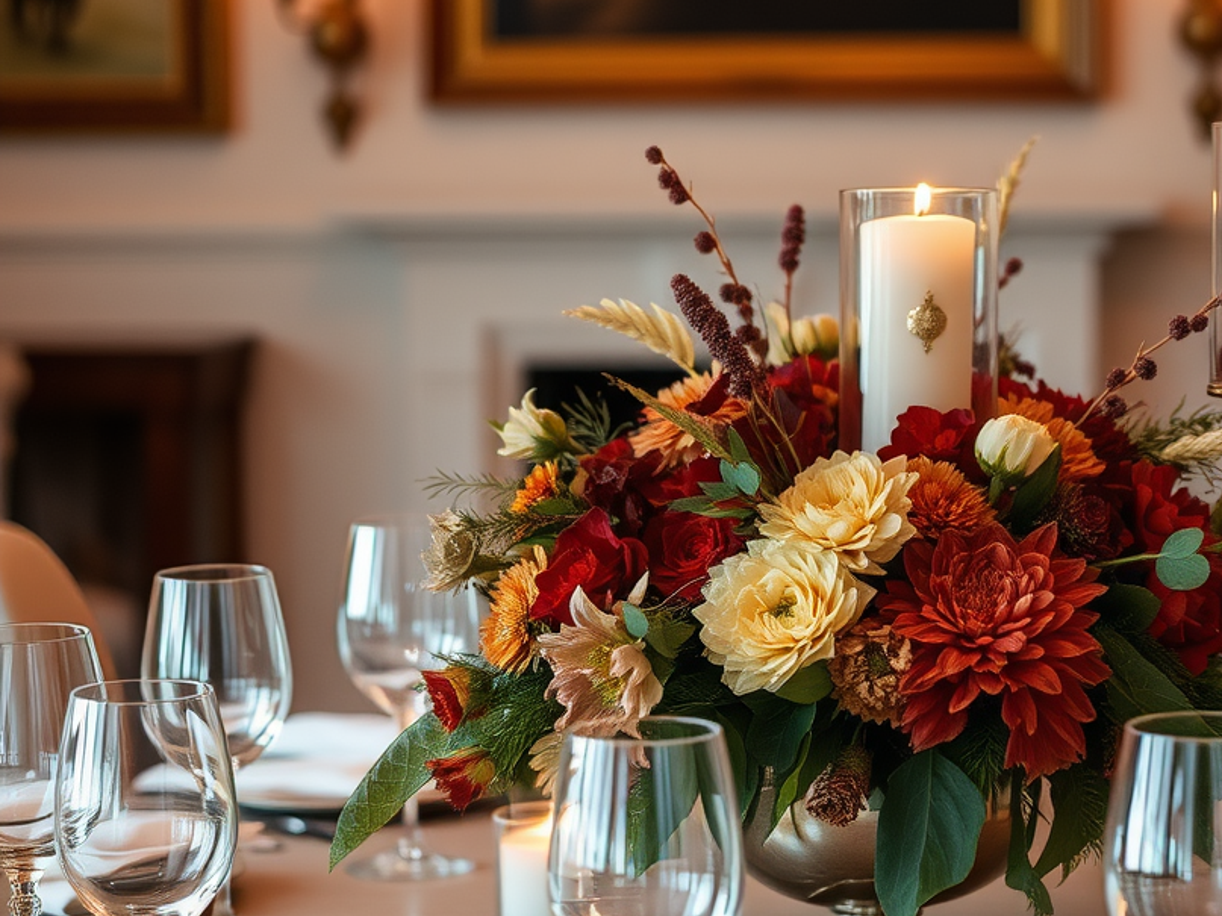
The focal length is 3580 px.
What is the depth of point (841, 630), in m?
1.513
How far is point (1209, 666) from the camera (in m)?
1.607
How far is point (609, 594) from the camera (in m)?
1.572
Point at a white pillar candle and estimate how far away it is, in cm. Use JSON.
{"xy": [915, 315], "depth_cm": 162.8}
